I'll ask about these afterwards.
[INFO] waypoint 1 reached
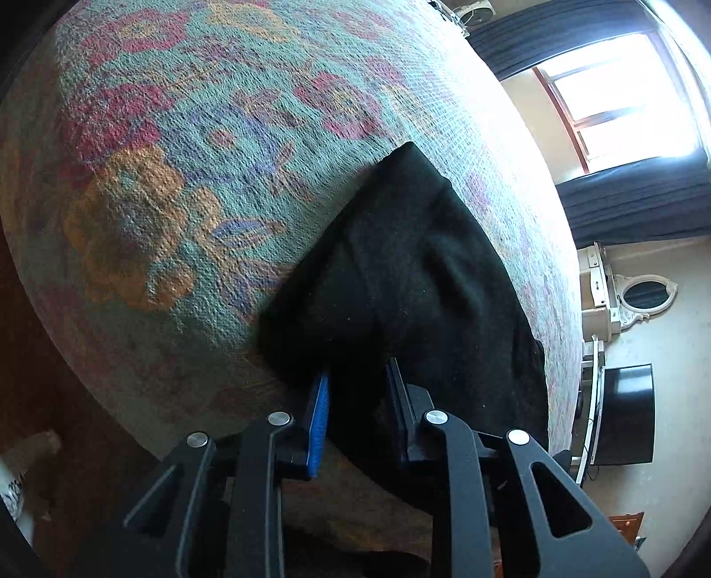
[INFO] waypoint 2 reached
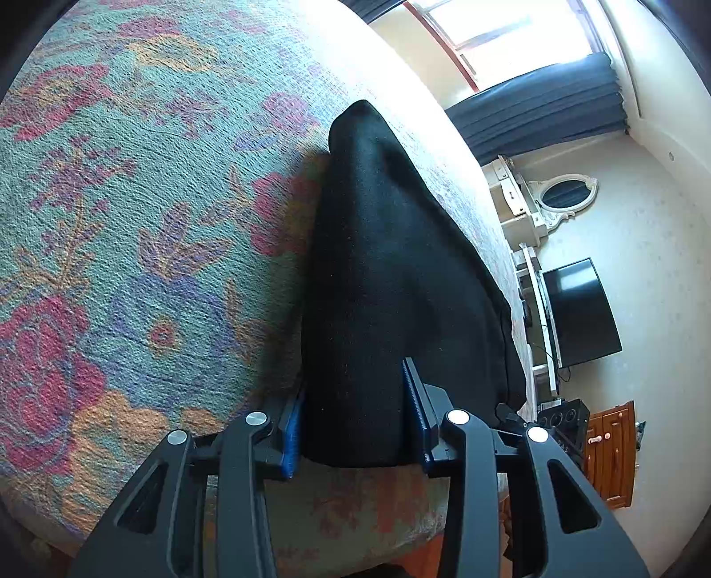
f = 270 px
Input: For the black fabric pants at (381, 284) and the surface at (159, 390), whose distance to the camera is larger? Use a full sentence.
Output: In terms of distance to the camera, between the black fabric pants at (381, 284) and the surface at (159, 390) the larger belongs to the black fabric pants at (381, 284).
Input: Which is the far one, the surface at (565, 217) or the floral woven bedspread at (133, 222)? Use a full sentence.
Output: In terms of distance to the camera, between the surface at (565, 217) and the floral woven bedspread at (133, 222) the larger belongs to the surface at (565, 217).
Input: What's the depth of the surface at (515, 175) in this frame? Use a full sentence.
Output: The distance from the camera to the surface at (515, 175) comes out to 228.4 cm.
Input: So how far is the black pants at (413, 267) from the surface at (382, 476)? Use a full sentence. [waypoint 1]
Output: Between the black pants at (413, 267) and the surface at (382, 476), the distance is 10.0 cm.
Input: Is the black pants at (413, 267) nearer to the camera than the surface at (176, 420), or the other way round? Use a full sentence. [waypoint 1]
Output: Comparing the surface at (176, 420) and the black pants at (413, 267), the smaller distance from the camera belongs to the surface at (176, 420).
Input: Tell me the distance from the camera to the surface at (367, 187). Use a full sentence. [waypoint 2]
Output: Measured from the camera, the surface at (367, 187) is 14.3 cm away.
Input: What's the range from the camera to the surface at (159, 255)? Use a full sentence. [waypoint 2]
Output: The estimated depth of the surface at (159, 255) from the camera is 9.0 cm.
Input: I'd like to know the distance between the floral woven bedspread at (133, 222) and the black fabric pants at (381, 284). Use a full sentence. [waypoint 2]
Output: The 3D distance between the floral woven bedspread at (133, 222) and the black fabric pants at (381, 284) comes to 11.4 cm.
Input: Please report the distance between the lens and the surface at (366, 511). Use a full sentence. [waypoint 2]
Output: Looking through the camera, the surface at (366, 511) is about 12.8 cm away.
